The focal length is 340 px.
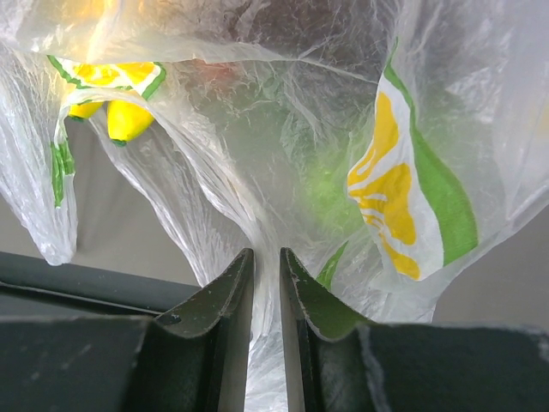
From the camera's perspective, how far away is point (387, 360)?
31 millimetres

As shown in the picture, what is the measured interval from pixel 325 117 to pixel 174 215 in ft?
0.42

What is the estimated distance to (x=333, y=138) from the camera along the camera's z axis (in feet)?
0.69

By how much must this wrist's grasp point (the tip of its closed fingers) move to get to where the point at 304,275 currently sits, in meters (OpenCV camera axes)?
(0.013, 0.001, -0.041)

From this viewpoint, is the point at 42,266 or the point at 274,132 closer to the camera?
the point at 274,132

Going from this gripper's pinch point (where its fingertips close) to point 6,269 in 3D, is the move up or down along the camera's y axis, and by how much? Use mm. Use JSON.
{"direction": "down", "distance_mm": 36}

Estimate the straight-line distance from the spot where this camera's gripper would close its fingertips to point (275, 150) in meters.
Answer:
0.08

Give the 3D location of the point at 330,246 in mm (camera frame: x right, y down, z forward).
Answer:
(35, 23, 209)

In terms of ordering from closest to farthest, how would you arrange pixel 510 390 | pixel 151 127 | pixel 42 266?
pixel 510 390
pixel 151 127
pixel 42 266

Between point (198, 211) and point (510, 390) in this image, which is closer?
point (510, 390)

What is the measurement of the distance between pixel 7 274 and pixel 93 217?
115mm

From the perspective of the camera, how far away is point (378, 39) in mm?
206

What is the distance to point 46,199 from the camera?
251 mm

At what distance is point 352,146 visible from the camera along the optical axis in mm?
210

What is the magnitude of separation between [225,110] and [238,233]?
90 mm

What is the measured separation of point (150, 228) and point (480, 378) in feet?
0.90

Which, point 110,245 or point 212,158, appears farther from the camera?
point 110,245

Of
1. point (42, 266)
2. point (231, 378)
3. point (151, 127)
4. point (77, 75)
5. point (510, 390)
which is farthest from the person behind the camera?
point (42, 266)

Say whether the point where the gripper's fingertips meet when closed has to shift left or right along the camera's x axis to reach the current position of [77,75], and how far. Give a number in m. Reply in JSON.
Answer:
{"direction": "left", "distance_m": 0.107}

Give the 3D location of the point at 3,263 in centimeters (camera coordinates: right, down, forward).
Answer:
(-25.4, 5.2, 31.1)

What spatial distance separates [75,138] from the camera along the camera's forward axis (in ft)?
0.89

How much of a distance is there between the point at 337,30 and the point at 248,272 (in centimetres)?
16.8

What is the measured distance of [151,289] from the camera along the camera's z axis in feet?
0.94

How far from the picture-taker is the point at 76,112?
8.59 inches

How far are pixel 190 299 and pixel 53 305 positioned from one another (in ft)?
0.94

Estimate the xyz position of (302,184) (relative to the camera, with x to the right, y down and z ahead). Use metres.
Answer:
(0.017, -0.015, 0.211)

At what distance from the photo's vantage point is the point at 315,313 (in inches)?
3.11
